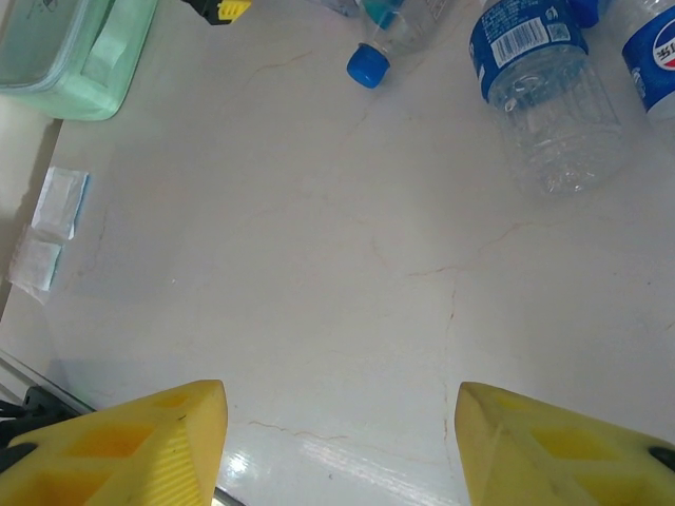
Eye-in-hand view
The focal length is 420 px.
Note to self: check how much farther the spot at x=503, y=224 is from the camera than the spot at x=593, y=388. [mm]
approximately 45 mm
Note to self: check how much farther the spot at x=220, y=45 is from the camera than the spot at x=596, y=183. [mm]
approximately 227 mm
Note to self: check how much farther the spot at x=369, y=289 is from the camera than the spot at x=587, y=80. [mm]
approximately 87 mm
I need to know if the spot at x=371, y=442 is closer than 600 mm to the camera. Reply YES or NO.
YES
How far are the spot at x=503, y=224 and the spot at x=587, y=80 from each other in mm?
approximately 99 mm
